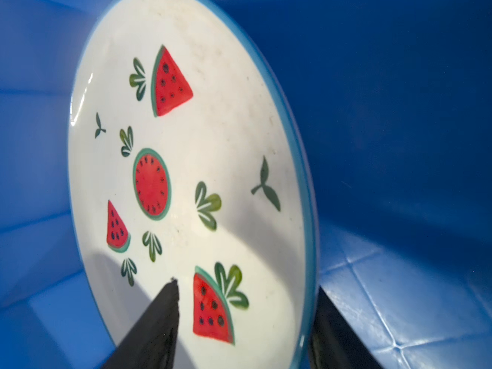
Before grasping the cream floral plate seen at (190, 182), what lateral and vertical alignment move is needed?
Left 0.023 metres; up 0.019 metres
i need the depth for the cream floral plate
Roughly 0.124 metres
